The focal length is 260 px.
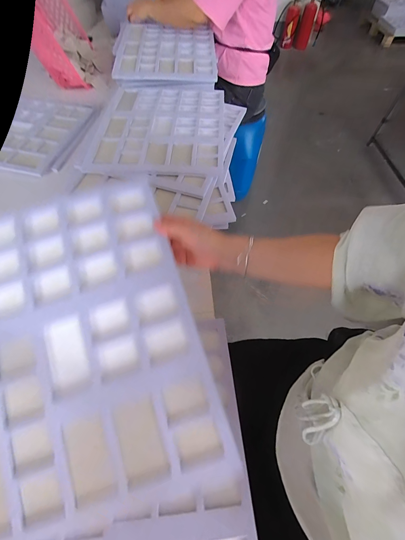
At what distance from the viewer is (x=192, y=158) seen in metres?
0.672

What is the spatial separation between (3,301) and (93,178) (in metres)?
0.385

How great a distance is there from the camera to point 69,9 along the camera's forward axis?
1.025m

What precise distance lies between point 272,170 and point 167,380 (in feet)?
5.433

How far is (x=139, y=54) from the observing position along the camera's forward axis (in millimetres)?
896

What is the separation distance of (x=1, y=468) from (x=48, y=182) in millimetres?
689

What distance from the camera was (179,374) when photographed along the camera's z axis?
0.330 metres

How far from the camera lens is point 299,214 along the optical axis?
1688mm

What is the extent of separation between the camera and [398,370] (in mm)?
190

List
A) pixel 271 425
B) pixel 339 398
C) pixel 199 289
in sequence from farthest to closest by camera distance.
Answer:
pixel 271 425
pixel 199 289
pixel 339 398

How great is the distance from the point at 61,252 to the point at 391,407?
412 mm

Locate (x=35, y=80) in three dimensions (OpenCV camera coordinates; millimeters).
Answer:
(-649, -737, 1004)

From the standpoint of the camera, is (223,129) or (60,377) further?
(223,129)

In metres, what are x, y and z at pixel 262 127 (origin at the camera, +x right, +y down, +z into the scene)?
(0.328, -0.776, 1.410)

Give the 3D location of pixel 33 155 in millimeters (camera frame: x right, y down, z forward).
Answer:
(-493, -334, 754)

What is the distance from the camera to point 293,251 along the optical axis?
38.4 cm

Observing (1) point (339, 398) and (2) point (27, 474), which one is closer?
(1) point (339, 398)

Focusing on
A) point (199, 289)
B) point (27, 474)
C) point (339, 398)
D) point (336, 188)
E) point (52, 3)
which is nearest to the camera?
point (339, 398)

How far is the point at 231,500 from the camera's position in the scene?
375 mm

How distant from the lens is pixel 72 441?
314mm

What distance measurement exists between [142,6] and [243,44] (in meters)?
0.414

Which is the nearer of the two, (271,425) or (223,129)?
(271,425)

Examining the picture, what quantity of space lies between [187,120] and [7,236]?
0.577 m
